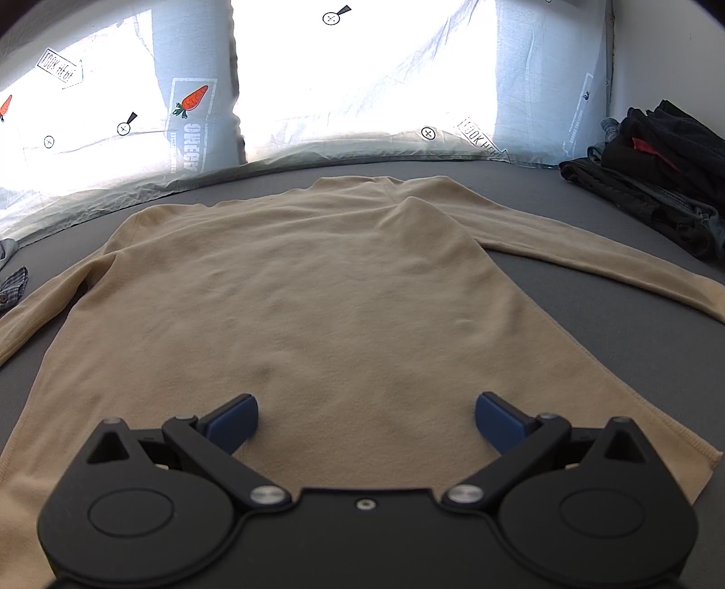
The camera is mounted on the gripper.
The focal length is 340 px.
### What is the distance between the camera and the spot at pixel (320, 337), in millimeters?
approximately 194 millimeters

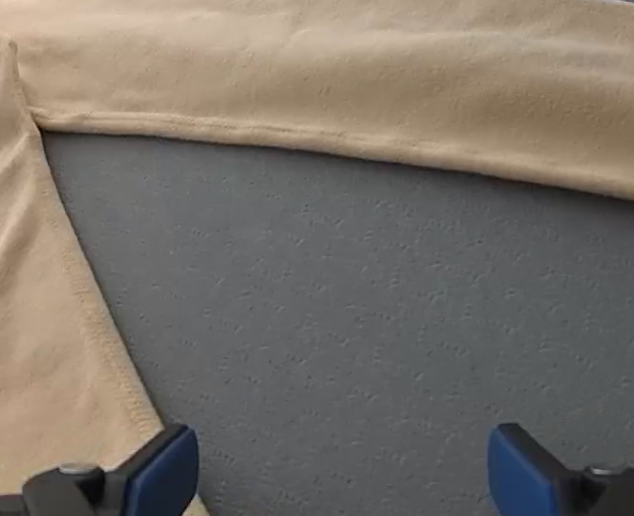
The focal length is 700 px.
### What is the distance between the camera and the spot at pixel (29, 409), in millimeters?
approximately 207 millimeters

